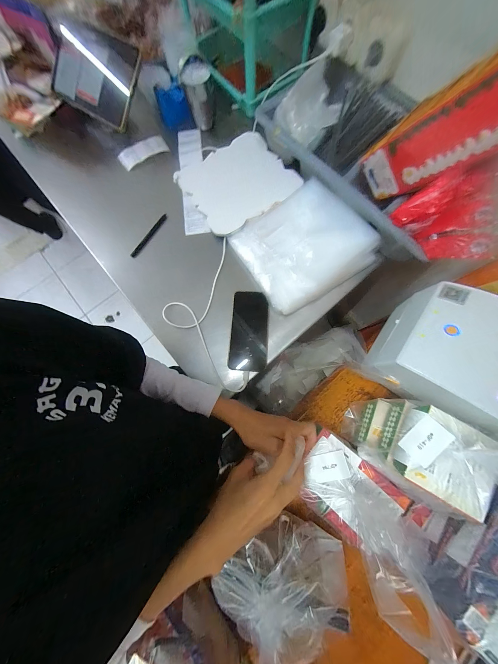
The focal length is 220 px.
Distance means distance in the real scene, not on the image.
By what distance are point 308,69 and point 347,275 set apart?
50.1 cm

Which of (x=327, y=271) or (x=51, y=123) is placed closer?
(x=327, y=271)

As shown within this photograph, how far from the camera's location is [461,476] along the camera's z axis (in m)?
0.294

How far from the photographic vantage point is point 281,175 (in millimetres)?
589

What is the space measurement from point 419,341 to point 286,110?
57.3cm

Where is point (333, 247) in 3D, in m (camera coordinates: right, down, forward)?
(0.177, -0.178, 0.460)

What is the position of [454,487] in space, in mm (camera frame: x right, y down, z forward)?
(274, 207, 292)

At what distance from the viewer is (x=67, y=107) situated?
610 millimetres

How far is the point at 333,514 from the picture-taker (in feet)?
1.185

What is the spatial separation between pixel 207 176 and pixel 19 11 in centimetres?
65.2

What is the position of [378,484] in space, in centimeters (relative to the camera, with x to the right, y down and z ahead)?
(21.5, 25.2, 36.2)

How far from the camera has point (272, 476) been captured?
0.267m

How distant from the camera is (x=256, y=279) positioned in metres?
0.480

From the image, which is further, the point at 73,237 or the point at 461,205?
the point at 73,237

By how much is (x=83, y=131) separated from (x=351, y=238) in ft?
2.711

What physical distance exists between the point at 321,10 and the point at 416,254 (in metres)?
0.622

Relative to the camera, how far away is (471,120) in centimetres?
31.5

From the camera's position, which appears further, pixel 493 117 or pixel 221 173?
pixel 221 173

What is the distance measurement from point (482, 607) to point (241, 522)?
0.935ft

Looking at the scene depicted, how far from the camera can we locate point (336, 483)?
359mm

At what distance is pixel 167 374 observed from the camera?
1.110ft

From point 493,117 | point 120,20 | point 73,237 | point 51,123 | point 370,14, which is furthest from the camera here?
point 73,237

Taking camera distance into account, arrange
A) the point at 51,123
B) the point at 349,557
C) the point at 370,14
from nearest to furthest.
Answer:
1. the point at 349,557
2. the point at 370,14
3. the point at 51,123
